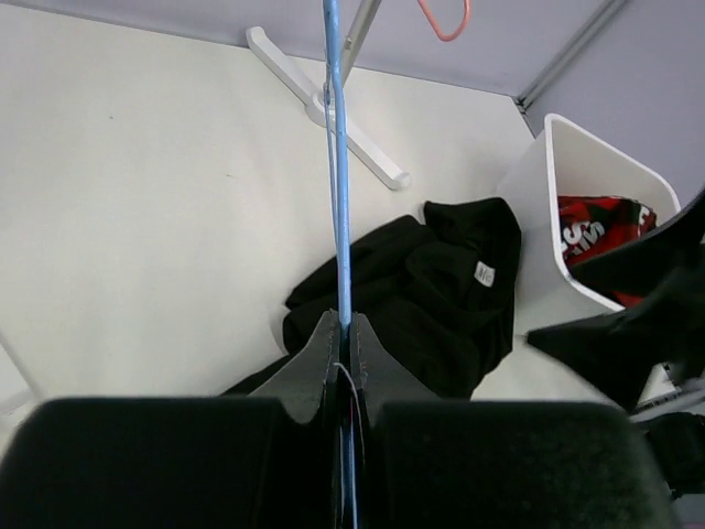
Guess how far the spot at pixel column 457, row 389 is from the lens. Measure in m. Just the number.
0.489

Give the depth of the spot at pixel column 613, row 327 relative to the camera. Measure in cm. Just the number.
24.7

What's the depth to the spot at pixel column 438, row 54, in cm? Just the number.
87.1

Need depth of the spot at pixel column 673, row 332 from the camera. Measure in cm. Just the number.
22.8

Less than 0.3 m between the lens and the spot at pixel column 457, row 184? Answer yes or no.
No.

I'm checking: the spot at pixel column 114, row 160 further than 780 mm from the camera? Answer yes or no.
No.

